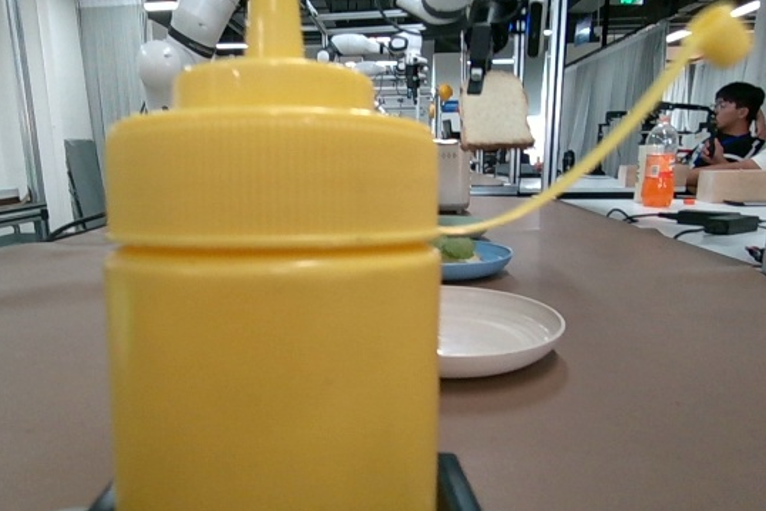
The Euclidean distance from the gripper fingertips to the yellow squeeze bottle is 0.10 metres.
